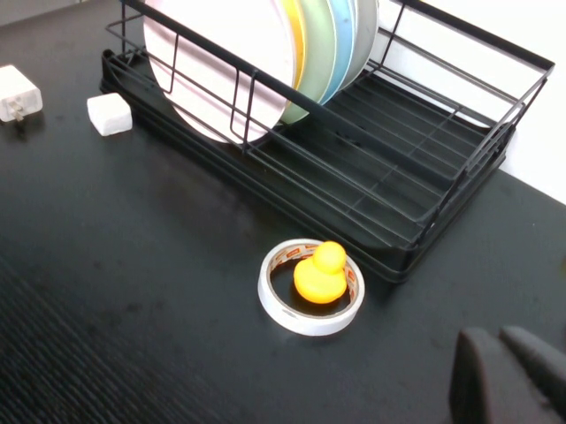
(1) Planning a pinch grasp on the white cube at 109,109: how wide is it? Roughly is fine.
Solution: Probably around 4 cm.
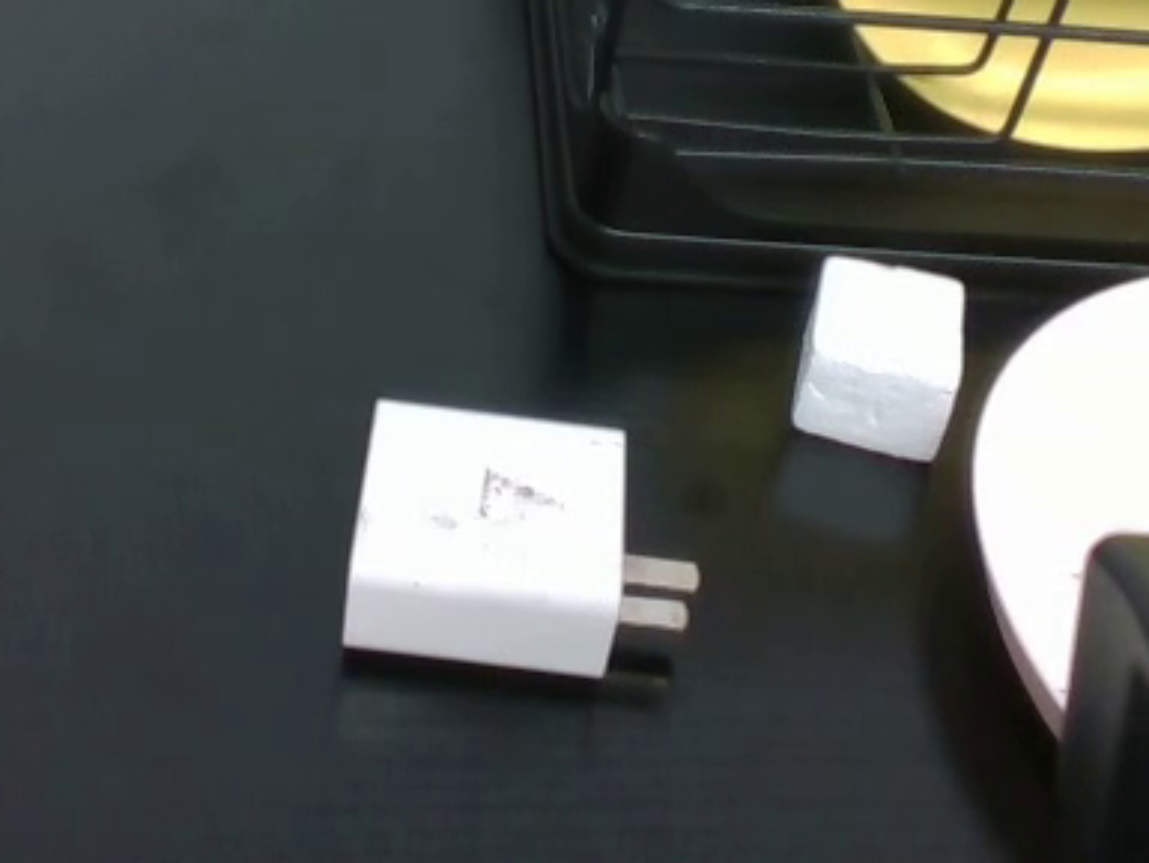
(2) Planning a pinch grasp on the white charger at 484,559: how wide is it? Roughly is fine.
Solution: Probably around 5 cm.
